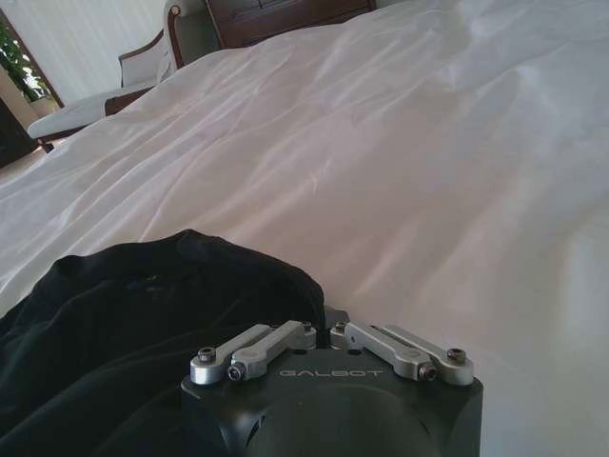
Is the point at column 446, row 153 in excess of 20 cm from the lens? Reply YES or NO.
YES.

